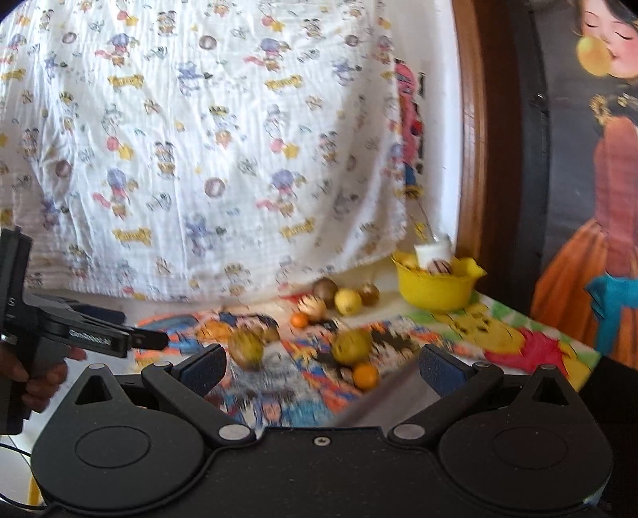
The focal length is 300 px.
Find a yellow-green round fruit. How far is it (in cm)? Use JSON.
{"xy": [351, 348], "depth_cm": 40.4}
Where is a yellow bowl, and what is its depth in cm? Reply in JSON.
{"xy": [439, 294], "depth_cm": 56.7}
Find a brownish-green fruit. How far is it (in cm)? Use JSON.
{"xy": [244, 344], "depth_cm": 39.1}
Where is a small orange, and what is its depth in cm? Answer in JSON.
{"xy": [364, 375], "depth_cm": 36.9}
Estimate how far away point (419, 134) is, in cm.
66.4
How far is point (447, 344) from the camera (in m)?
0.468
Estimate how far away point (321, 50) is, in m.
0.474
